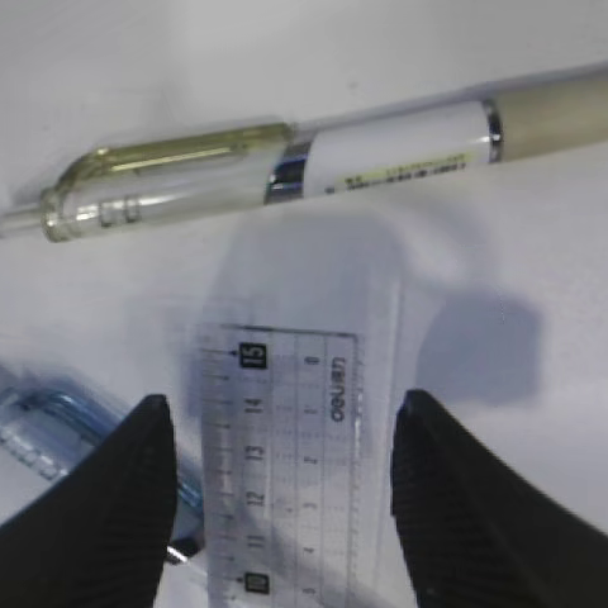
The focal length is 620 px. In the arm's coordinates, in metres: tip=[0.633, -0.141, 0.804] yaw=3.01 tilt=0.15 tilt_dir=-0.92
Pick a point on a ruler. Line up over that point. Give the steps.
Ruler: at (290, 469)
Where the gripper would land: (279, 409)
Offset right in the picture: about 0.003 m
Offset up in the picture: about -0.010 m
Picture right, in the arm's axes = (cos(yaw), sin(yaw)) = (cos(3.01), sin(3.01)) = (-0.991, 0.131)
Picture up, in the arm's axes = (-sin(yaw), cos(yaw)) = (-0.131, -0.991)
Move = offset right * picture right + offset up * picture up = 0.003 * (-0.991, 0.131) + (-0.010) * (-0.131, -0.991) = (-0.002, 0.010) m
Target = tip + move = (0.633, -0.141) + (-0.002, 0.010) = (0.631, -0.131) m
Distance to move = sqrt((-0.002)^2 + 0.010^2) = 0.010 m
Lined up to begin with (within 0.02 m)? 0.010 < 0.02, so yes
